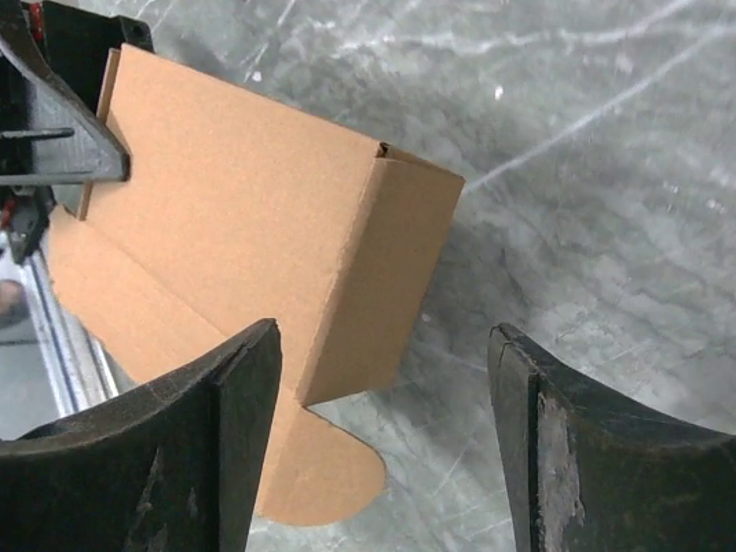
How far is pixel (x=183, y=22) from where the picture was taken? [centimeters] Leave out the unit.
41.4
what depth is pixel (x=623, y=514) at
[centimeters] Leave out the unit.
6.1
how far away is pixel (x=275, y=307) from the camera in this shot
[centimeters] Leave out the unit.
19.8
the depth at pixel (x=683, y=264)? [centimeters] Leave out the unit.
18.6
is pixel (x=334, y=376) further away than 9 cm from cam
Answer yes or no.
yes
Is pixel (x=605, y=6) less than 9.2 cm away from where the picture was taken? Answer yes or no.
no
